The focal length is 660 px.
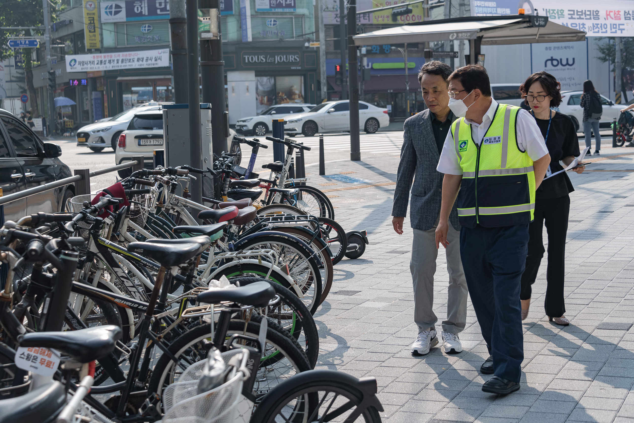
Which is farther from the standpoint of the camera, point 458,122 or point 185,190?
point 185,190

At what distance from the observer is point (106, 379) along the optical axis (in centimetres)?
343

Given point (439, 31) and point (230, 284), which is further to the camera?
point (439, 31)

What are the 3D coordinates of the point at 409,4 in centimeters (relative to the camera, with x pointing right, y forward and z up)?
(388, 2777, 872)

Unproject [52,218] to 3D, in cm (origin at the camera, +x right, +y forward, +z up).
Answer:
(-127, 316, -3)

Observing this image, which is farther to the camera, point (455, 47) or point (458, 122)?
point (455, 47)

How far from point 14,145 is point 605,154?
1495cm

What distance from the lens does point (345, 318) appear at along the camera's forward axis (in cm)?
523

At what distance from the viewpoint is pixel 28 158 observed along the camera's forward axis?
23.6ft

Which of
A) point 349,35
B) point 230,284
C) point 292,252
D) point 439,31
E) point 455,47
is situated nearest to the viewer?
point 230,284

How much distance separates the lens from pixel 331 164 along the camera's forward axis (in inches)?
680

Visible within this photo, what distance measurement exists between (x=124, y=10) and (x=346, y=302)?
1636 inches

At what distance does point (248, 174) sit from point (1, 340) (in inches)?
200

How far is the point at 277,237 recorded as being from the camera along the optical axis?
4754 millimetres

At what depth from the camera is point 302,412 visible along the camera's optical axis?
2.71 meters

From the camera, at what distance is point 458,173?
3900 mm

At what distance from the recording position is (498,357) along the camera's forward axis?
3736mm

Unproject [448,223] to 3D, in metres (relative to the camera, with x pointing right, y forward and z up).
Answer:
(0.85, 4.24, -0.08)

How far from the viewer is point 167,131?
7938 millimetres

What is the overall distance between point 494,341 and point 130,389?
6.85ft

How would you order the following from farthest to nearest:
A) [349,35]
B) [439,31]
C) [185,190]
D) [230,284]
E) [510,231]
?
[349,35], [439,31], [185,190], [510,231], [230,284]

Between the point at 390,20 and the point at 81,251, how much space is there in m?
43.7

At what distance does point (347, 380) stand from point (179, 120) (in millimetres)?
5932
